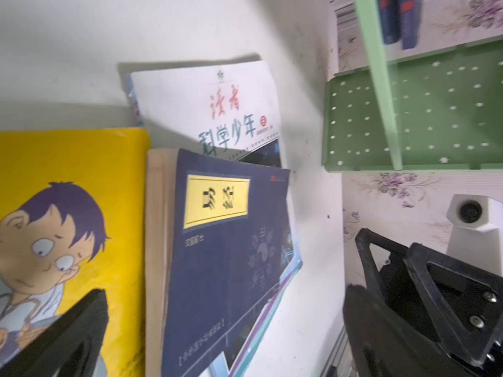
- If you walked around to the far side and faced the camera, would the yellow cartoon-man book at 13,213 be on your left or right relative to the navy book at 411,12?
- Right.
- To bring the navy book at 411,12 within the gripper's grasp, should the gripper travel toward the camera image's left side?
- No.
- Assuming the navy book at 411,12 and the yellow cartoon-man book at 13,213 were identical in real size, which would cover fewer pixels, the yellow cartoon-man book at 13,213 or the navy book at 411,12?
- The navy book.
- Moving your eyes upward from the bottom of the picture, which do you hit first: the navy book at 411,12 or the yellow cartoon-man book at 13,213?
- The yellow cartoon-man book.
